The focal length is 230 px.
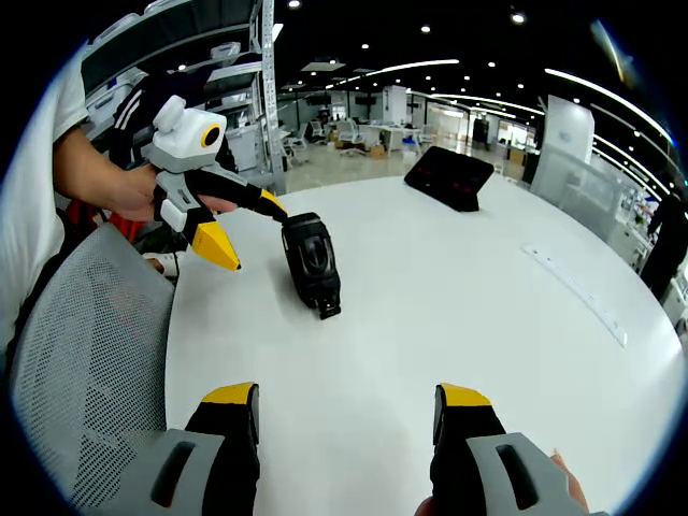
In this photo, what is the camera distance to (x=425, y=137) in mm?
4176

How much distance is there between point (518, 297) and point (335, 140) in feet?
16.710

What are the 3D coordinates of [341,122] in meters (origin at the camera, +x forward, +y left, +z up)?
(4.288, 0.127, 3.394)

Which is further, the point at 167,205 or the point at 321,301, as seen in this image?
the point at 321,301

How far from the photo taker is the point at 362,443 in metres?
0.136

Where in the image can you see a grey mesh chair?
(86, 343)

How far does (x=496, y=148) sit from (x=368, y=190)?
226.24 inches

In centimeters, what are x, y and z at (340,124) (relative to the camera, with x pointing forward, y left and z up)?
(431.1, 15.1, 334.5)

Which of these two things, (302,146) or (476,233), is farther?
(302,146)

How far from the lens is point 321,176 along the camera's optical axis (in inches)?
110.78

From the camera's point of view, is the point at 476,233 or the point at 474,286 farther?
the point at 476,233

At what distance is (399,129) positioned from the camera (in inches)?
145.59

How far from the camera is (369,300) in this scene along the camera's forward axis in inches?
9.92

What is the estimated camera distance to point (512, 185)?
2.203 ft

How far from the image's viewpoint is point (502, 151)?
3923 millimetres

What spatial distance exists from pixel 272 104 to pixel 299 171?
2.586m

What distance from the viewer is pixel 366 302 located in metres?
0.249

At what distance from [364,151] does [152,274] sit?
447.3cm
